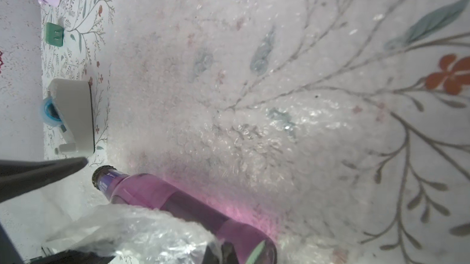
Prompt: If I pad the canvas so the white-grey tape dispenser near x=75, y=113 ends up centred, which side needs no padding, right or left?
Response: Right.

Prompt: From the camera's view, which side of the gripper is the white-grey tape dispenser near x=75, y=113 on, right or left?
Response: Left.

